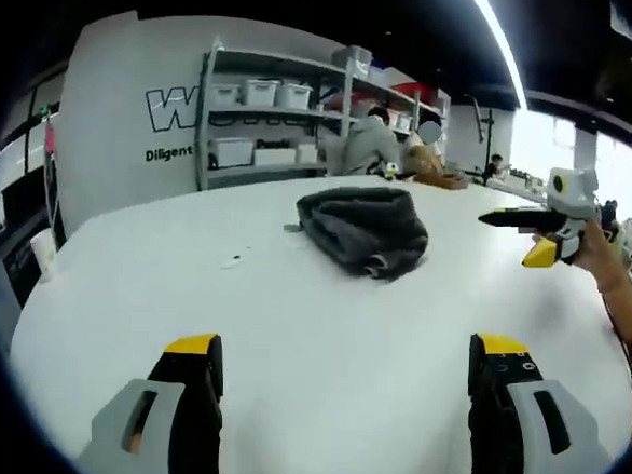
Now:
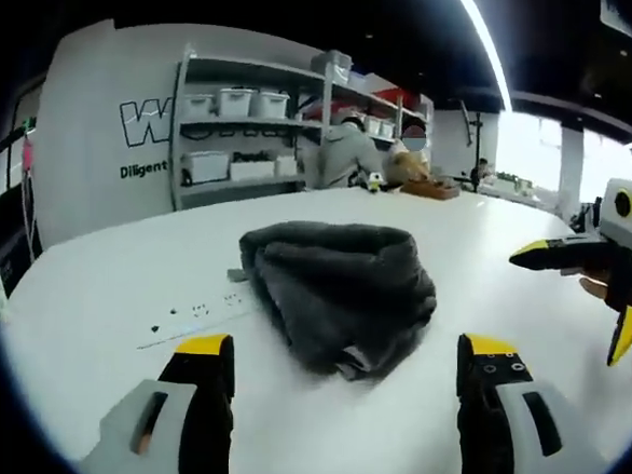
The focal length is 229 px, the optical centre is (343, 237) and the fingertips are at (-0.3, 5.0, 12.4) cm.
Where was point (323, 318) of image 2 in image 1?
[360, 239]
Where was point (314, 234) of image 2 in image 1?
[353, 194]
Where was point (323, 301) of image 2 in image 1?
[361, 229]
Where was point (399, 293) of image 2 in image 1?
[403, 227]
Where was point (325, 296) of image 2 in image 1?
[362, 226]
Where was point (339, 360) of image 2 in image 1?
[368, 264]
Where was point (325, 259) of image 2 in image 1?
[360, 206]
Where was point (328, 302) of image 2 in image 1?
[364, 230]
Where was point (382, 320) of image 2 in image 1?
[393, 241]
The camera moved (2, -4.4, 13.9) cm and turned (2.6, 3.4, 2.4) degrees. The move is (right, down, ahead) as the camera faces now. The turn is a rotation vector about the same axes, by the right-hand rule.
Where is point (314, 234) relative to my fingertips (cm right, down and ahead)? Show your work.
In image 1: (353, 194)
Lens distortion: small
Without the rotation = (353, 194) rotated by (-2.6, -3.4, -2.4) degrees = (338, 205)
Shift in y = 205 − 234 = -29 px
Pixels from centre = 205 − 237 = -32 px
Depth = (focal length × move down − pixels from centre × move ahead) ÷ shift = (229 × (-4.4) − (-32) × 13.9) ÷ (-29) = (-1007.6 − (-444.8)) ÷ (-29) = -562.8 ÷ (-29) = 19.4 cm
Right of the camera = (x − centre x) × depth ÷ focal length = (314 − 343) × 19.4 ÷ 229 = -2.5 cm
Down from the camera = (y − centre y) × depth ÷ focal length = (234 − 237) × 19.4 ÷ 229 = -0.3 cm
Offset = (right, down, depth) − fingertips = (-2.5, -0.3, 19.4) − (-0.3, 5.0, 12.4) = (-2.2, -5.3, 7.0) cm
Between the fingers? no
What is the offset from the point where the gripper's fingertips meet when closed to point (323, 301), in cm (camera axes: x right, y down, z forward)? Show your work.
In image 1: (361, 229)
Lens distortion: small
Without the rotation = (361, 229) rotated by (-2.6, -3.4, -2.4) degrees = (347, 239)
Shift in y = 239 − 301 = -62 px
Pixels from centre = 239 − 237 = 2 px
Depth = (focal length × move down − pixels from centre × move ahead) ÷ shift = (229 × (-4.4) − 2 × 13.9) ÷ (-62) = (-1007.6 − 27.8) ÷ (-62) = -1035.4 ÷ (-62) = 16.7 cm
Right of the camera ≈ -1.6 cm
Down from the camera ≈ 4.9 cm
Offset = (right, down, depth) − fingertips = (-1.6, 4.9, 16.7) − (-0.3, 5.0, 12.4) = (-1.3, -0.1, 4.3) cm
Between the fingers? no
